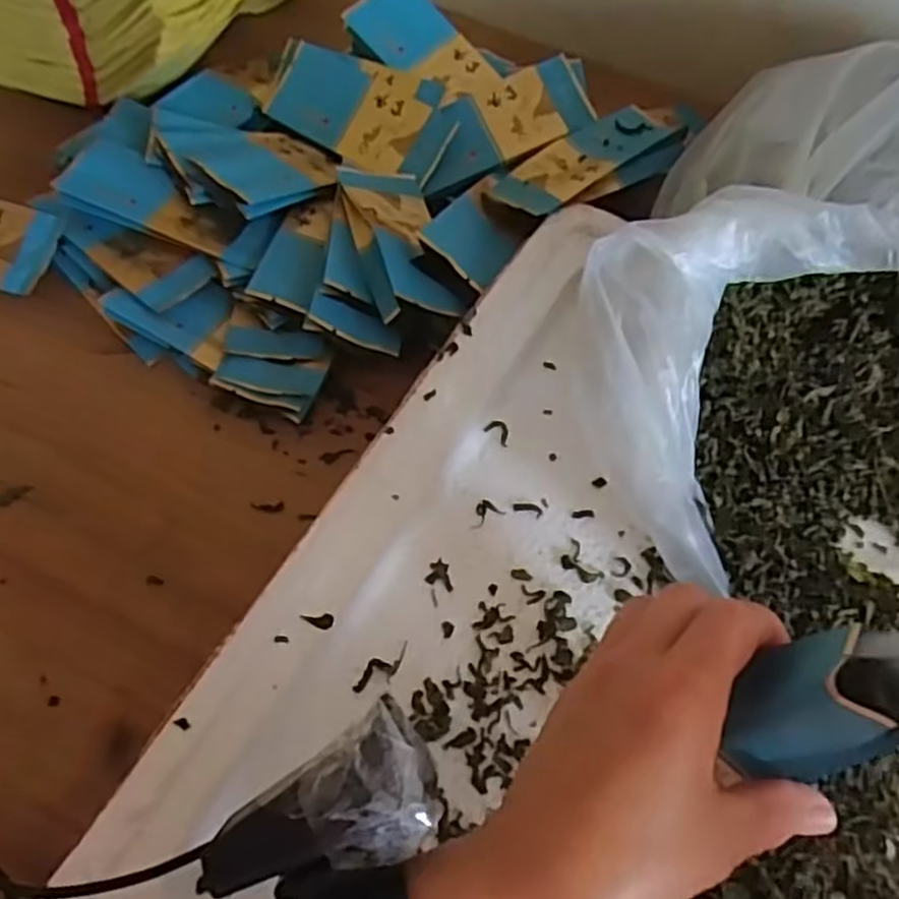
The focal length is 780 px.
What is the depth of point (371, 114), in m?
0.527
